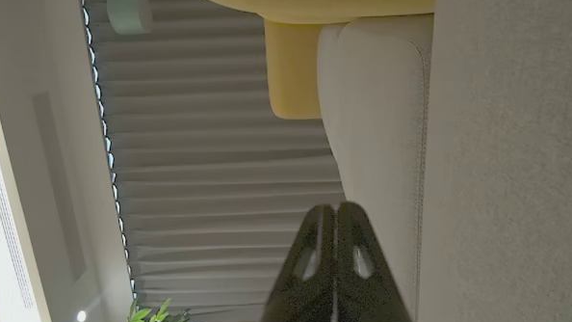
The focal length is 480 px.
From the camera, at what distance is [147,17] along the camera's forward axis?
11.165ft

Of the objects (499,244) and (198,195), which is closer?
(499,244)

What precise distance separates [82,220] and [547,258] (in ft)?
14.626

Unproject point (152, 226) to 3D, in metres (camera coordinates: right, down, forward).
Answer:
(-1.172, 0.580, 4.300)

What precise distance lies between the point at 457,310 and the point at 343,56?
1098 millimetres

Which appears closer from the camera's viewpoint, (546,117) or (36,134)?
(546,117)

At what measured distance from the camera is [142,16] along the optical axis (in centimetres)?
337.4

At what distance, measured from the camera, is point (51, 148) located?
383.7 centimetres

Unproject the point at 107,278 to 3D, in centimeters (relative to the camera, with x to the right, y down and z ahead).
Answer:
(-160.1, 105.9, 438.3)

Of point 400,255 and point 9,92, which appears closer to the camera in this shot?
point 400,255

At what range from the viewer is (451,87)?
33.7cm

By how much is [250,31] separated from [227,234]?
1765mm

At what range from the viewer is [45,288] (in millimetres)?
3679

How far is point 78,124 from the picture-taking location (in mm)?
4030

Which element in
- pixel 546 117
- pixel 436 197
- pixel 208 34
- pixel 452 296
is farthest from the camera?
pixel 208 34

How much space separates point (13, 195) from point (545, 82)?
351.7 centimetres

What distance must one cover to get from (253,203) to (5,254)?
72.97 inches

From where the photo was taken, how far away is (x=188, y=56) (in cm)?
389.5

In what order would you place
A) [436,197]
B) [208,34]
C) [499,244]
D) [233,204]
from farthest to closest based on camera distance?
[233,204] → [208,34] → [436,197] → [499,244]

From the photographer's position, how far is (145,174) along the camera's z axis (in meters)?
4.170

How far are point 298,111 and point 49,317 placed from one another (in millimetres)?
2343

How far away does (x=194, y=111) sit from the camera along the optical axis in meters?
4.012

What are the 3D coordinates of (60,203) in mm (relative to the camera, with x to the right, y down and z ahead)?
(-1793, 347, 3939)
